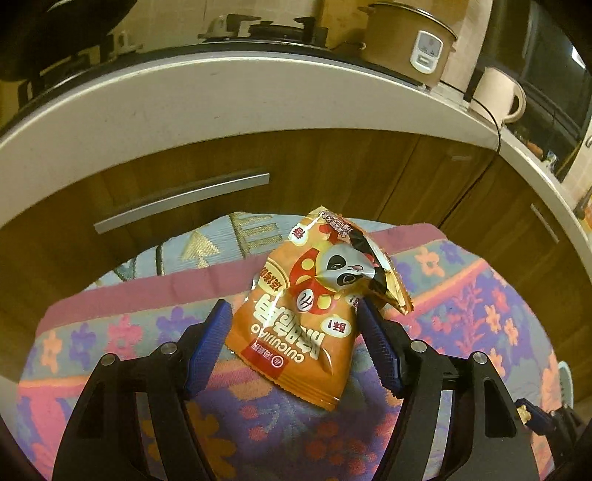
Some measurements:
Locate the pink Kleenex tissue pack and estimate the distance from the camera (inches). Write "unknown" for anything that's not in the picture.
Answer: unknown
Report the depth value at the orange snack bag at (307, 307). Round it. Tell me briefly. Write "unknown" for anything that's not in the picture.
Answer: About 4 inches from the camera.
